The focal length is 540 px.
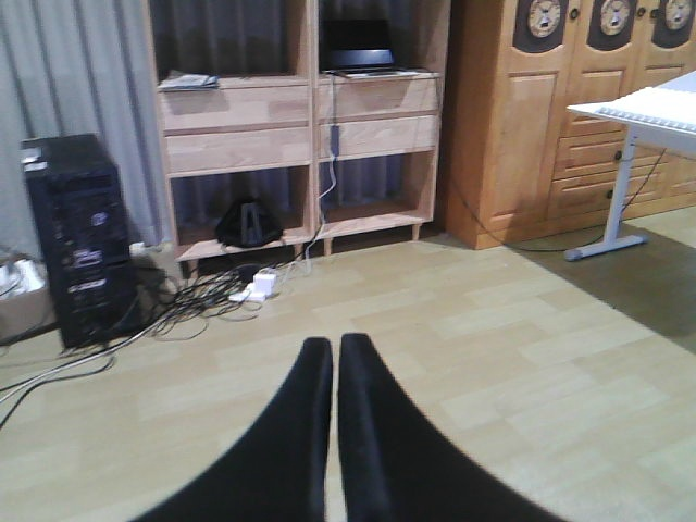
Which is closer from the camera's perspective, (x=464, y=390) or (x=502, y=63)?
(x=464, y=390)

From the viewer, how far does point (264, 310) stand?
6.474 ft

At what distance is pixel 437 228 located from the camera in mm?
2694

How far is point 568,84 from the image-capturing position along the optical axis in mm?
2309

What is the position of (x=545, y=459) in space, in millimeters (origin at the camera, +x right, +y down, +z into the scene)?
(509, 532, 1319)

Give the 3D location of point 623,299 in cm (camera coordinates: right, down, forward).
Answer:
(108.0, 22.3, 203.6)

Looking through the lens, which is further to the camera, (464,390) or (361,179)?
(361,179)

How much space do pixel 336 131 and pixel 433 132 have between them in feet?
1.505

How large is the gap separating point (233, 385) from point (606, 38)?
2.059 m

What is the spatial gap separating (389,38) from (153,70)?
1.009 meters

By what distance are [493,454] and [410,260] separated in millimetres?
1114

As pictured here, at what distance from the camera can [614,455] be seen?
132.8 centimetres

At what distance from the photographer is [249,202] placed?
7.252 feet

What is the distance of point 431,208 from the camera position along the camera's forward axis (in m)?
2.530

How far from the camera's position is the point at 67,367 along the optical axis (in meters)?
1.676

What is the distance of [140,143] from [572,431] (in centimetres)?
192.6

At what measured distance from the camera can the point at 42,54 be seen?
6.770 ft

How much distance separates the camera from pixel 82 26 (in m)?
2.084

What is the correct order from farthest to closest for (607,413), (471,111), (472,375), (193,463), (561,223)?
(561,223) > (471,111) > (472,375) > (607,413) > (193,463)

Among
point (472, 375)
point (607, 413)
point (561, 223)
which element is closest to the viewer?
point (607, 413)

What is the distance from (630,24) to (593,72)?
0.832 ft

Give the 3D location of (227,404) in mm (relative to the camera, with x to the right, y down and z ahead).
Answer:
(-299, 457, 1509)

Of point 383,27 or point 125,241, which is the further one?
point 383,27
